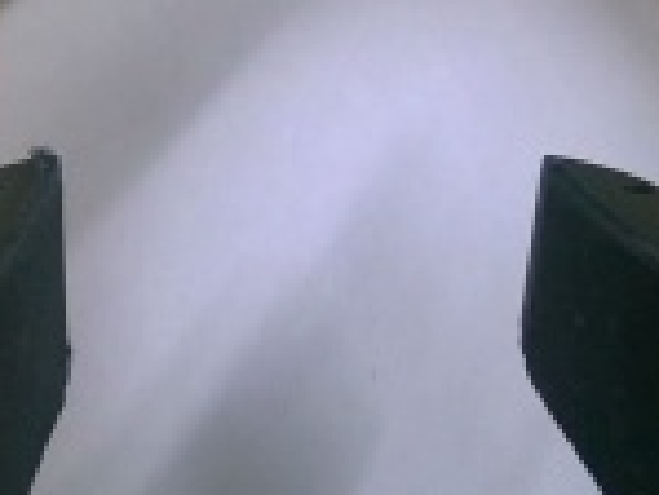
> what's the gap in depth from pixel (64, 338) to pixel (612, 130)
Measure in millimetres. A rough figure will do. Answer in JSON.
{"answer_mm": 77}
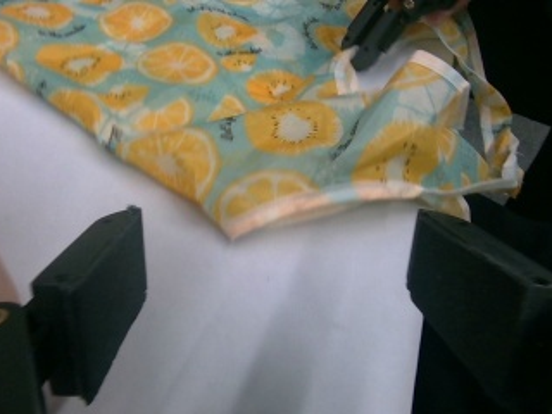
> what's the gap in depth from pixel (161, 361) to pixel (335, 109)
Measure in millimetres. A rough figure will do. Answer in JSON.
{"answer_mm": 74}
